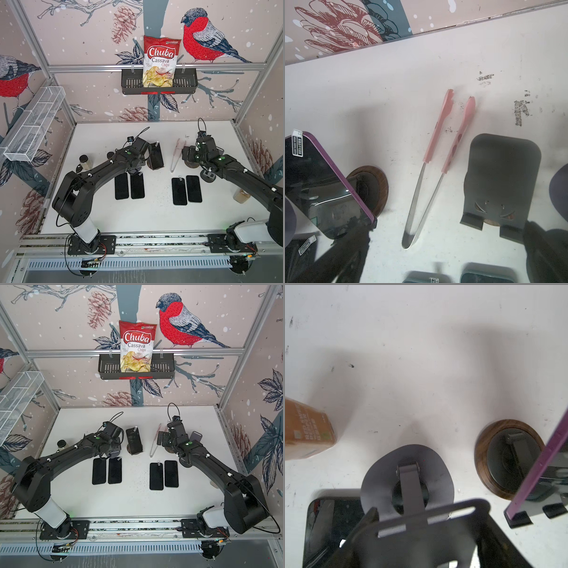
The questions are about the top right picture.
Looking through the camera, the empty dark stand at pixel column 501, row 176 is about 15.4cm away.
Of the two, the spot at column 483, row 42 and the spot at column 535, row 111, the farther is the spot at column 483, row 42.
The image puts the spot at column 338, row 148 at a depth of 35.1cm.
Seen from the camera, the spot at column 402, row 135 lies at a depth of 30.9cm.
The distance between the lens and the spot at column 405, row 161 is 29.0cm.
From the viewpoint of this photo, the spot at column 457, row 19 is 37.6cm away.
